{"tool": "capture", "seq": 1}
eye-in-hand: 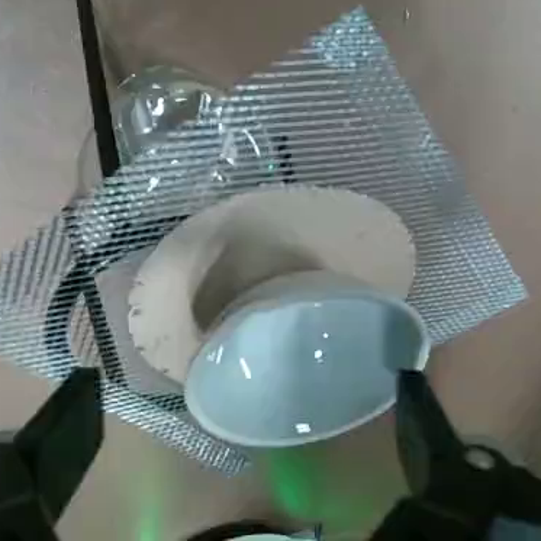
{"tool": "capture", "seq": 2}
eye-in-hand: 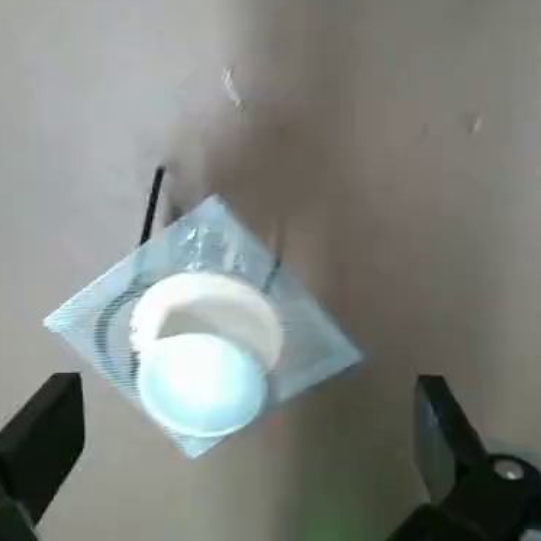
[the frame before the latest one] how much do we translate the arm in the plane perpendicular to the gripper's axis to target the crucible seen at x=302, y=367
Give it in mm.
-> 14 millimetres to the right, 8 millimetres up
